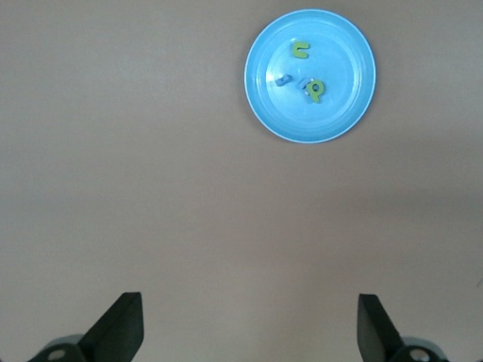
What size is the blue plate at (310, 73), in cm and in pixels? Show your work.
Real span ~ 19.9 cm
Edges: (309, 9), (309, 142)
Span in the image = 142 - 9 = 133 px
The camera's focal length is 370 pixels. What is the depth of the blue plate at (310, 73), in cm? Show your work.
Distance = focal length * real span / span in the image = 370 * 19.9 / 133 = 55.4 cm
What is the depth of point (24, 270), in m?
0.681
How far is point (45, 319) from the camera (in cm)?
69.9
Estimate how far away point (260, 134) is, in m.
0.604
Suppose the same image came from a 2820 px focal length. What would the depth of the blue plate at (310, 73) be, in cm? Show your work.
Distance = focal length * real span / span in the image = 2820 * 19.9 / 133 = 421.9 cm
